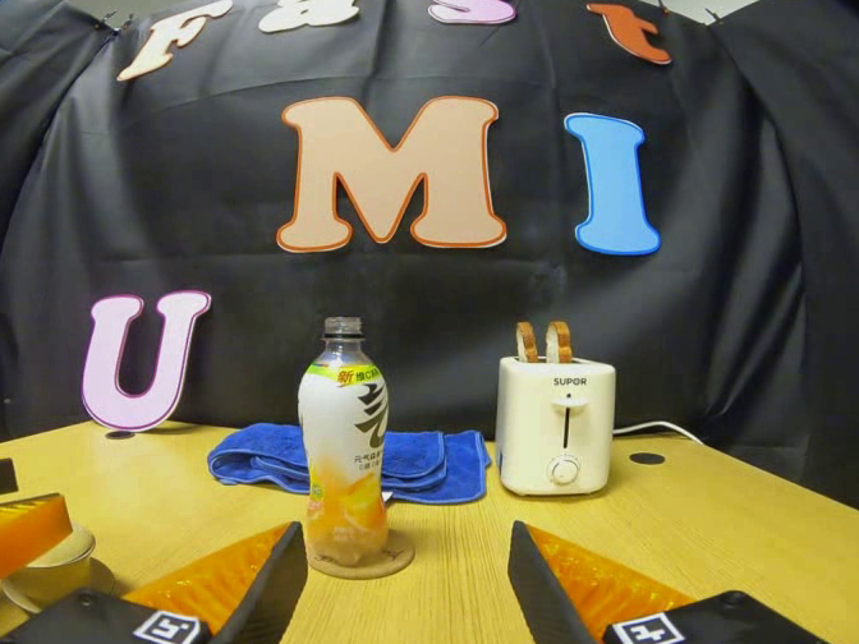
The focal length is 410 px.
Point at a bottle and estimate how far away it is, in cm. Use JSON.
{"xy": [340, 390], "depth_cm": 25.2}
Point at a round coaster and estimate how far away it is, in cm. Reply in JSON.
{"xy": [391, 559], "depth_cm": 28.5}
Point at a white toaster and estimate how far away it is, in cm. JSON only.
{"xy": [555, 396], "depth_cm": 39.3}
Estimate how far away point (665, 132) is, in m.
0.54
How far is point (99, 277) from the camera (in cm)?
59.3
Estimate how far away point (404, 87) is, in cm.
58.0
